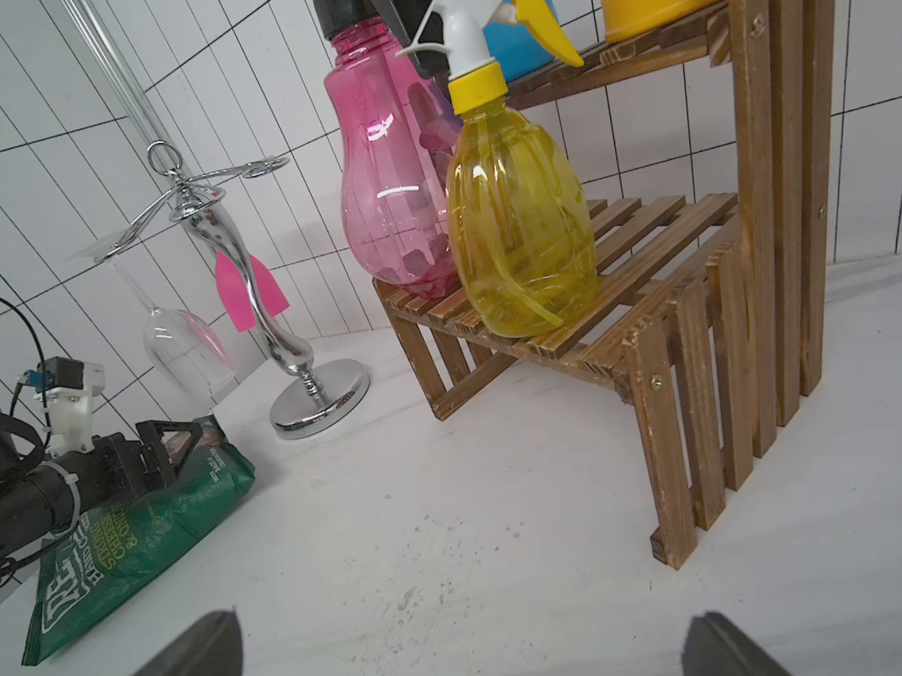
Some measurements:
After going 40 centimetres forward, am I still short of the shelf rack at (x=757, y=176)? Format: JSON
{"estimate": false}
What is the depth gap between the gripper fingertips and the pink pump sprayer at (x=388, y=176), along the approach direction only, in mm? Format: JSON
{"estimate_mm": 319}
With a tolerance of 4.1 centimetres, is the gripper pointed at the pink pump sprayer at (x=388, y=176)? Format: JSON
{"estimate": false}
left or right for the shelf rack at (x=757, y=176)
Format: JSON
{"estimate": "right"}
